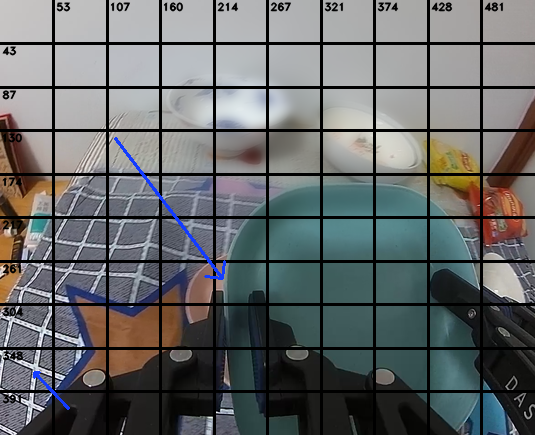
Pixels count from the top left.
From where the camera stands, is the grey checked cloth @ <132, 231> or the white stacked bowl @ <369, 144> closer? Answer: grey checked cloth
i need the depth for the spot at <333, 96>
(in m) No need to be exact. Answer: 0.49
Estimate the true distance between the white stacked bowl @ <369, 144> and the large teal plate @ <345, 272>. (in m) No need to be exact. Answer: 0.41
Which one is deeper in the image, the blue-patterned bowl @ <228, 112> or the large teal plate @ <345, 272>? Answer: blue-patterned bowl
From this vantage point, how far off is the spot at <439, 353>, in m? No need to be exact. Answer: 0.13
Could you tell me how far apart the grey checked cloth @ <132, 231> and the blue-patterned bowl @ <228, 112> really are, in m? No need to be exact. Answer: 0.27
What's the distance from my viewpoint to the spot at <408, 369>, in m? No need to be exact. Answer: 0.13
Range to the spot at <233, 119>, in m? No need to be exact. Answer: 0.46
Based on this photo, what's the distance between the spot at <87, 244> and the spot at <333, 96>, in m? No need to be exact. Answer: 0.47
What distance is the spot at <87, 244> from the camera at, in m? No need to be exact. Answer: 0.27
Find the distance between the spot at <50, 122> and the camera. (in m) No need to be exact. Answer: 0.45
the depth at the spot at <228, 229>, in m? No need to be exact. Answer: 0.32
